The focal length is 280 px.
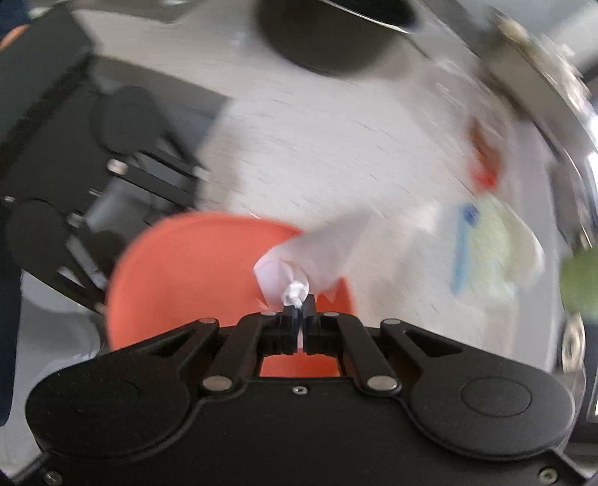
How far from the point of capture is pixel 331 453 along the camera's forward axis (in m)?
0.04

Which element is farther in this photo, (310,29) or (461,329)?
(461,329)

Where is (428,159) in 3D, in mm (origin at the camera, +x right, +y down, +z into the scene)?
(172, -97, 337)

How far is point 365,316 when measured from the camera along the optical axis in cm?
25.5

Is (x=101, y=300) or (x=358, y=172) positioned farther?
(x=358, y=172)

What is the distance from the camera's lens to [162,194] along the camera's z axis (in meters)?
0.15

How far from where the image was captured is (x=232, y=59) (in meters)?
0.27

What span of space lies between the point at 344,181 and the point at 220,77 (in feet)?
0.58

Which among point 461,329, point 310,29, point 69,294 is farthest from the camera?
point 461,329

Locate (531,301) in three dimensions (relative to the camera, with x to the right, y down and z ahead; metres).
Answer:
(0.302, 0.090, 0.262)

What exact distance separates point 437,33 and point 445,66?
0.381ft

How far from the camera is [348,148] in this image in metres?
0.29

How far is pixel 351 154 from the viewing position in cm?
29.4

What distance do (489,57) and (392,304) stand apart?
0.42 m

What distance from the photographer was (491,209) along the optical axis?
0.29 metres

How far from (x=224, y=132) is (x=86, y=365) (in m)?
0.24

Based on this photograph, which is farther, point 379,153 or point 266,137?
point 379,153

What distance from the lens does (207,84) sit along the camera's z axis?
0.26 meters

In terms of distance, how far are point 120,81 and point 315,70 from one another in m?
0.23

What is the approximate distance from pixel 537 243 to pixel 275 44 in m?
0.36

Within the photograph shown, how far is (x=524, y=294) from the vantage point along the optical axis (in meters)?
0.28

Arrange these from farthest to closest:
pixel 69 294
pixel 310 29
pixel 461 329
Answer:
pixel 461 329
pixel 310 29
pixel 69 294

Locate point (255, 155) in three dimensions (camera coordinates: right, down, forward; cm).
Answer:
(-4.2, -7.3, 25.6)
